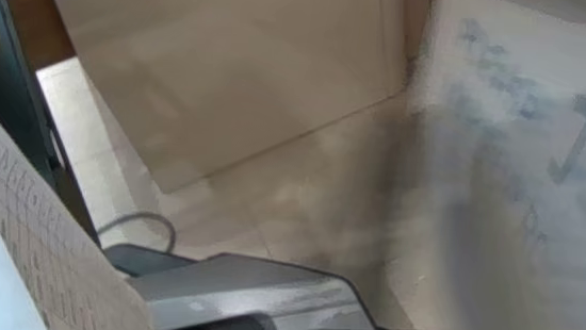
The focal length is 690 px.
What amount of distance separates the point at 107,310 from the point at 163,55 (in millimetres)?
570

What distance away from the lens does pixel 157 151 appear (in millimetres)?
1037

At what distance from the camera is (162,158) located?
1056 mm

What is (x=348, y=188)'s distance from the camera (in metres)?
1.082

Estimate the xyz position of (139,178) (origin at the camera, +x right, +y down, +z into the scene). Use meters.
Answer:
(-0.242, 0.022, 1.162)

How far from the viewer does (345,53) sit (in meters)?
1.029

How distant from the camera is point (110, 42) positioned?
0.854 m

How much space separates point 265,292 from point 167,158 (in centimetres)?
41.2

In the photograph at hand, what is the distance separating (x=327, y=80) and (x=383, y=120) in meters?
0.141

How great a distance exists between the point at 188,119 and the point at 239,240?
20.1 cm

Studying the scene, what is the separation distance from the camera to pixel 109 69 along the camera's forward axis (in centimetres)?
88.7

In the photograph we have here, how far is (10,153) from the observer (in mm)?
342

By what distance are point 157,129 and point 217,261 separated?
0.306m

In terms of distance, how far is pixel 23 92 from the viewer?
19.11 inches

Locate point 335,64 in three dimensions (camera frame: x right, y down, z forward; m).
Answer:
(0.064, -0.153, 1.041)

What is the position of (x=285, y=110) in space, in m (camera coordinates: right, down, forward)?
(-0.010, -0.085, 1.074)

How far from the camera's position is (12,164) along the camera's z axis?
34.2cm
